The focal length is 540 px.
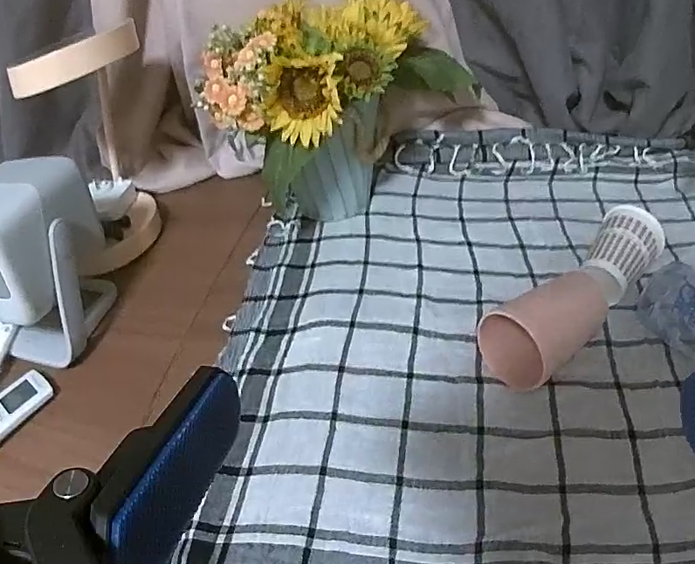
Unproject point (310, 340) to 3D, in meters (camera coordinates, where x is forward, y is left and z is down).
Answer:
(0.513, 0.036, 0.056)

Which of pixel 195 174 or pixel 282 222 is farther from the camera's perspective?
pixel 195 174

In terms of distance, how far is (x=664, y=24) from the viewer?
52.1 cm

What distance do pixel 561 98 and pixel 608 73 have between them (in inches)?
2.97

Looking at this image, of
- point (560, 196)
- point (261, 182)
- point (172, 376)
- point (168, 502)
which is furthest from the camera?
point (261, 182)

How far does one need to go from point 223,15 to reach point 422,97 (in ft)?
0.98

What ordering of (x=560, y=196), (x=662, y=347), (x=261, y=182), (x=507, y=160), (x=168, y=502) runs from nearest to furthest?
(x=168, y=502) → (x=662, y=347) → (x=560, y=196) → (x=507, y=160) → (x=261, y=182)

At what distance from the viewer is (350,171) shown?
643 mm

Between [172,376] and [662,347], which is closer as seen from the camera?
[662,347]

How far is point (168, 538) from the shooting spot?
0.08m

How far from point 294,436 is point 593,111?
0.59m

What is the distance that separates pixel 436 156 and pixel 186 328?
0.42 m

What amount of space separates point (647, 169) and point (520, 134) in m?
0.20

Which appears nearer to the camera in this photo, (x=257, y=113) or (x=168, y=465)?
(x=168, y=465)

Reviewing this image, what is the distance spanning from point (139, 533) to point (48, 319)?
0.56 m

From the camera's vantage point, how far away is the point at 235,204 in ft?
2.50

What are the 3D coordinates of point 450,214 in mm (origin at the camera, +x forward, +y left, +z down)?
(658, -128, -84)

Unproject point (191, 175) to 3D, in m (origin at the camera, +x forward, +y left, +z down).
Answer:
(0.834, 0.257, -0.163)

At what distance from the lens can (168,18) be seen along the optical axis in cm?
70.7

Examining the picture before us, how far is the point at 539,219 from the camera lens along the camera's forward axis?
622 mm

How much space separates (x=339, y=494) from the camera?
0.38m

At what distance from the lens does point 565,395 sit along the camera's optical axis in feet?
1.36

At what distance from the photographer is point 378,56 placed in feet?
1.69
